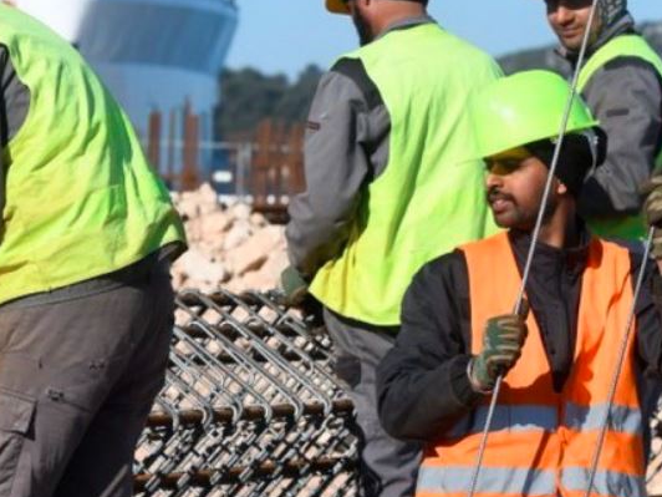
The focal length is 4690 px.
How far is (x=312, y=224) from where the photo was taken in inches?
495

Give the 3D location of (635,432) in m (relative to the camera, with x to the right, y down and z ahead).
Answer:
(0.63, 0.38, 9.68)

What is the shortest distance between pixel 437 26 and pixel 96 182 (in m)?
2.81

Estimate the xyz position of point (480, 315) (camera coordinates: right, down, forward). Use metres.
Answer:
(0.30, 0.14, 9.53)

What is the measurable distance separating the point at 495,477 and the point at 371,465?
10.5 ft

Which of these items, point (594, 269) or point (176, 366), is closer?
point (594, 269)

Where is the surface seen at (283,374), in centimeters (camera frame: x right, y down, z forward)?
(-14, 36, 1359)

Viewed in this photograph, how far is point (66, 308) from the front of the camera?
10.2 metres

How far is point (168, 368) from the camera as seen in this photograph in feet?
41.3

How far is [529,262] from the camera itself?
9346 mm

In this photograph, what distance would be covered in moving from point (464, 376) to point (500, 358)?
0.75ft

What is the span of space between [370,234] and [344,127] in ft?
1.24

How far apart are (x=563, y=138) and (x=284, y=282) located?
4.06 metres

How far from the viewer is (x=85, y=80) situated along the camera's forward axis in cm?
1033

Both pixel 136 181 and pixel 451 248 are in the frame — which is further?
pixel 451 248

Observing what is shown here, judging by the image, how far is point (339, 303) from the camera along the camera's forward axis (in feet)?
42.2

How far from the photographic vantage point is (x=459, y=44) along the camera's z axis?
42.2 ft

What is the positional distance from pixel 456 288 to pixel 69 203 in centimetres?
101

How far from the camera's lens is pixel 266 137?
225 ft

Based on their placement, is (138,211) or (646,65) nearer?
(138,211)

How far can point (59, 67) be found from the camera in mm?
10194
